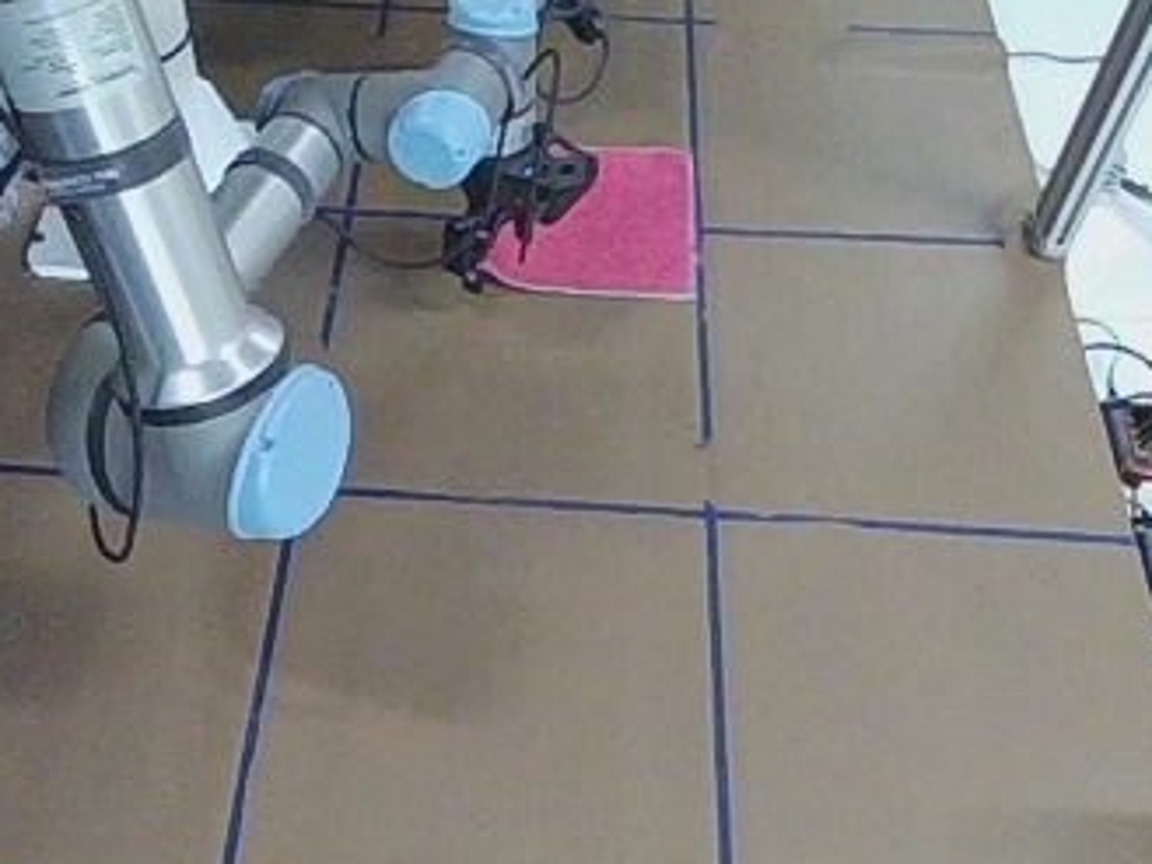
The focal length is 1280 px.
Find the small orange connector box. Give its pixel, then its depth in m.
(1136, 425), 1.380 m
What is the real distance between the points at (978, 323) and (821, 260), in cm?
18.3
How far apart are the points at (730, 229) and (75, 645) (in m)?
0.849
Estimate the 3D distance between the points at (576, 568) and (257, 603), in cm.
29.6
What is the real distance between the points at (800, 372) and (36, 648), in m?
0.805
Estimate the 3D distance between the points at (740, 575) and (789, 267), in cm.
42.5
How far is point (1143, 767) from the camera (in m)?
1.084
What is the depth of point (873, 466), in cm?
126.9
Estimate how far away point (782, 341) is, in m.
1.368
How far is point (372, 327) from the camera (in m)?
1.373
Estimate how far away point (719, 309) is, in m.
1.390
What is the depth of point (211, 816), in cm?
105.7
